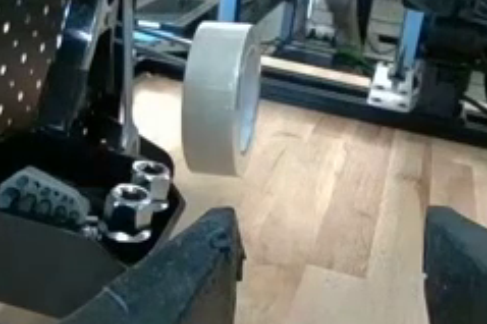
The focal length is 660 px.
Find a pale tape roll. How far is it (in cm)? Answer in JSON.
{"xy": [221, 80], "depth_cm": 44.5}
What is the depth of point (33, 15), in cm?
37.0
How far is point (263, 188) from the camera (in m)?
0.59
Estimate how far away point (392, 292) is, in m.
0.47
